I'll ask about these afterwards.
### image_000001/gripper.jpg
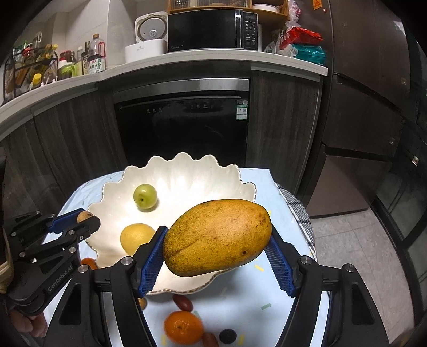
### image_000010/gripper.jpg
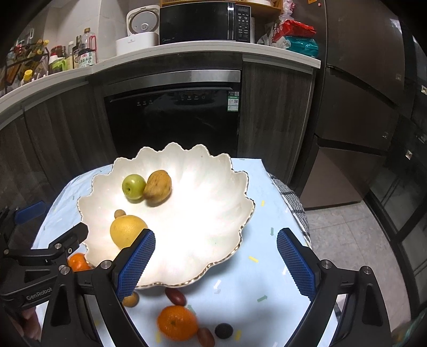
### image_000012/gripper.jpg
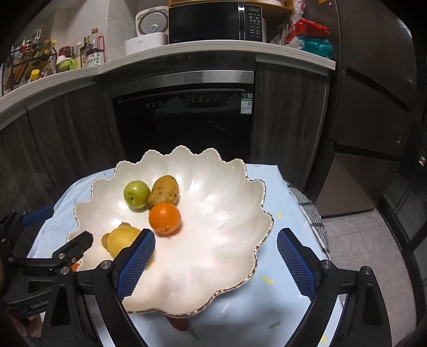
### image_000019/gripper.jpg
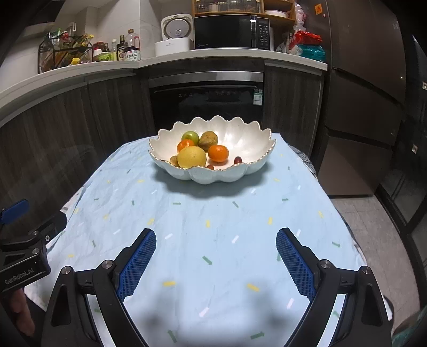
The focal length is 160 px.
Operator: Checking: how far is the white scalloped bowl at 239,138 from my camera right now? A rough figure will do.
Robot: ~45 cm
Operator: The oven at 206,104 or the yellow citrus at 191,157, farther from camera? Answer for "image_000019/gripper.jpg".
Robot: the oven
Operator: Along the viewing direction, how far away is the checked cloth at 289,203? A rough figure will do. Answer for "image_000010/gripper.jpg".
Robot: ~30 cm
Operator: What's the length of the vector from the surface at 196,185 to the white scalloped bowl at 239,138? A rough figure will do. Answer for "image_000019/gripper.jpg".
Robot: ~21 cm
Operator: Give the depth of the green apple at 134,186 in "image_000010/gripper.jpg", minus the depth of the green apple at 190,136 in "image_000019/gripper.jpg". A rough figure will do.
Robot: -14 cm
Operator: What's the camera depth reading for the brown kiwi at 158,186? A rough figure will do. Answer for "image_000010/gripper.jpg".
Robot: ~28 cm
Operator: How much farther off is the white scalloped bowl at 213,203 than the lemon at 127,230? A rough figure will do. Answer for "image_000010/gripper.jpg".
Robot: ~10 cm
